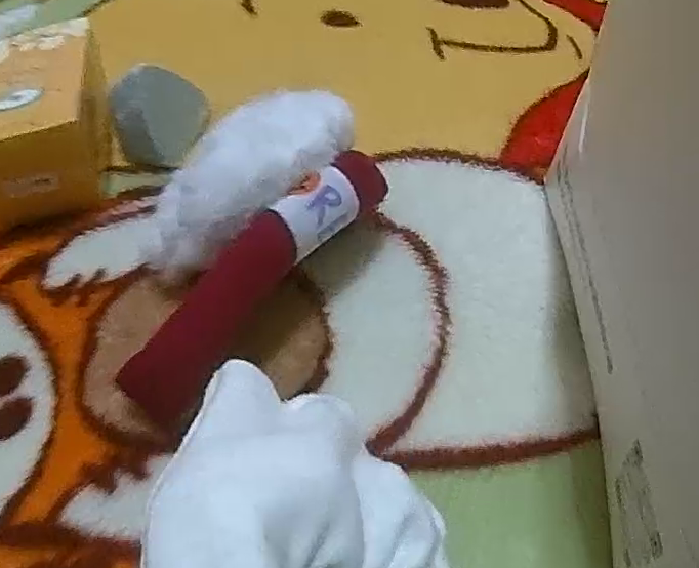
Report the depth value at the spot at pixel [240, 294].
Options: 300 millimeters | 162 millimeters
162 millimeters
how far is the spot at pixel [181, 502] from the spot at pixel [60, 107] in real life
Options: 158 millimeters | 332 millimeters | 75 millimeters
158 millimeters
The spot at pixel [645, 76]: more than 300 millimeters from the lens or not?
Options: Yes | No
No
